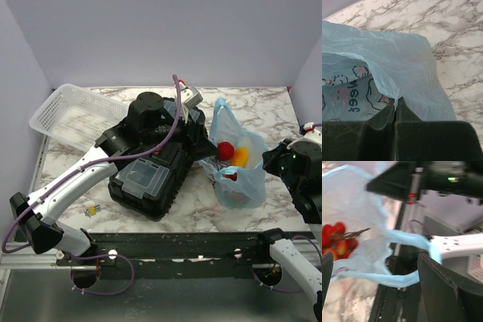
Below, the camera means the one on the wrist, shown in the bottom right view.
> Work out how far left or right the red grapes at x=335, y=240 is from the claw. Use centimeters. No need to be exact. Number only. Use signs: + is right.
-12
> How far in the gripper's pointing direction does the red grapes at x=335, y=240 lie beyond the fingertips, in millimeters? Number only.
213
